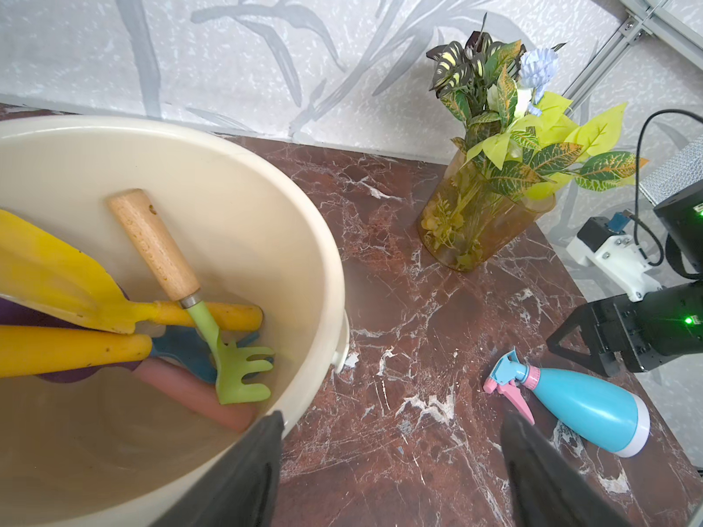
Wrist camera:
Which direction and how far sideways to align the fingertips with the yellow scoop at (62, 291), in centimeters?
Roughly 19.2 cm left for the yellow scoop at (62, 291).
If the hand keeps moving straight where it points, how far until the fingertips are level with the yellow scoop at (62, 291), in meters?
It's 0.085 m.
